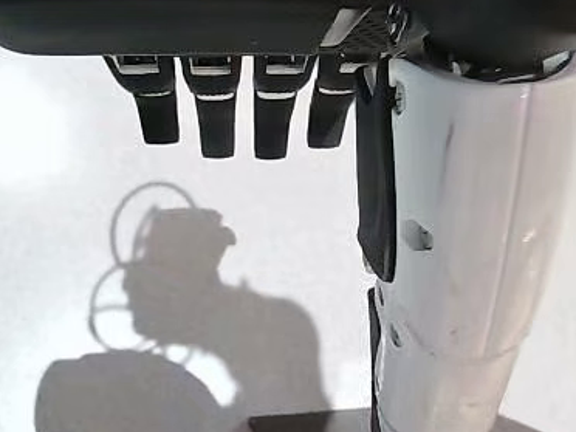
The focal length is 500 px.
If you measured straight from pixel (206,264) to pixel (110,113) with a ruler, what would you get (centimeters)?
About 20.6 cm
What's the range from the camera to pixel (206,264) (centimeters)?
About 56.3 cm
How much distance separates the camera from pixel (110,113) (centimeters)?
About 56.3 cm
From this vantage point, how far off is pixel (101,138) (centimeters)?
About 55.7 cm
